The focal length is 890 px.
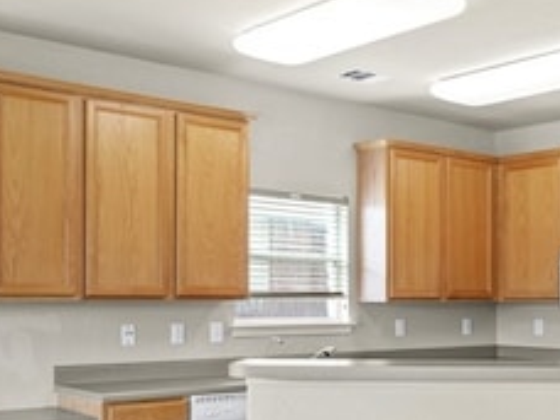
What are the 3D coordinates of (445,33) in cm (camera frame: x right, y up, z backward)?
(84, 89, -451)

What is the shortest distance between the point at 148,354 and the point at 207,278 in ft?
1.83

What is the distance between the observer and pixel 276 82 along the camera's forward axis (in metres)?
5.78

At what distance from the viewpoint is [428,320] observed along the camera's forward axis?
21.1ft

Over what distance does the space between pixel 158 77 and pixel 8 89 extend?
101cm

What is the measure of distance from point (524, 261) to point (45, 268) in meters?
3.27

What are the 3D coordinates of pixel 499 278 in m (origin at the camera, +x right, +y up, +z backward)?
(1.62, -0.50, -6.39)

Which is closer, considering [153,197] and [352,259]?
[153,197]

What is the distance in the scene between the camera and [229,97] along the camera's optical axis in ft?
18.7

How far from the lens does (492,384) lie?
8.69 feet

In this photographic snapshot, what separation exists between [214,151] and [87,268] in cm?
99

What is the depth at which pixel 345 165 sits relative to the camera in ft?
20.1

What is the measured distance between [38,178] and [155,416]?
131cm

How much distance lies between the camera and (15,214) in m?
4.63

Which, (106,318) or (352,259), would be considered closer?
(106,318)

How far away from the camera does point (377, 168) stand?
6.01m

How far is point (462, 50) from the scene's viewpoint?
4788 mm

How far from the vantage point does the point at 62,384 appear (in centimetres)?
493

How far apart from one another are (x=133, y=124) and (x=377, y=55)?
4.44ft

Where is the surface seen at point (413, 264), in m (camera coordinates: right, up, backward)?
(0.91, -0.37, -5.99)
